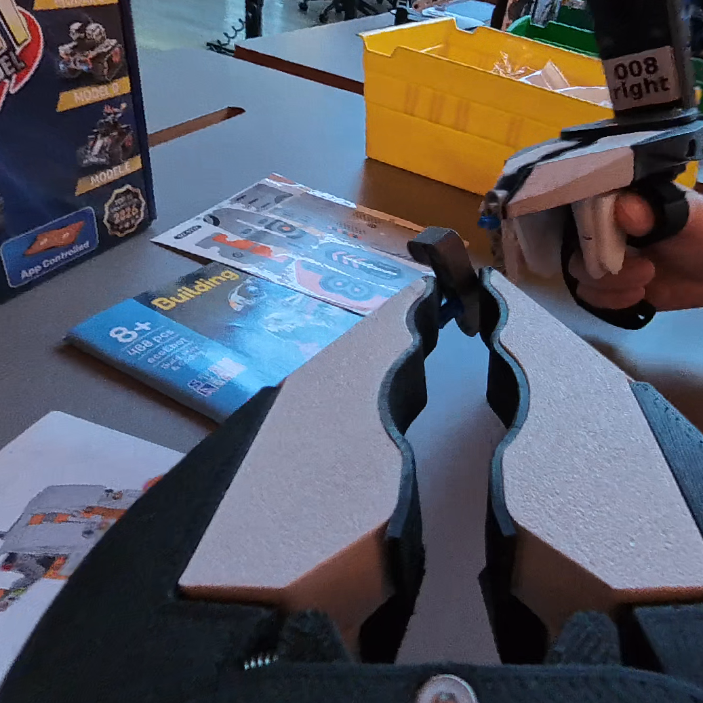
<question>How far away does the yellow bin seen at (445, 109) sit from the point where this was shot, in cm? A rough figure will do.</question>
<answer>Approx. 44 cm.</answer>
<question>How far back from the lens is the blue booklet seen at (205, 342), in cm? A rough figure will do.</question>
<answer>Approx. 29 cm.</answer>
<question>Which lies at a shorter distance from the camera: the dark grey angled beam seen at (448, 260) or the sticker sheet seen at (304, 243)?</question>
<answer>The dark grey angled beam.</answer>
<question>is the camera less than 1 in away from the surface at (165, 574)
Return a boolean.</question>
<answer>False</answer>
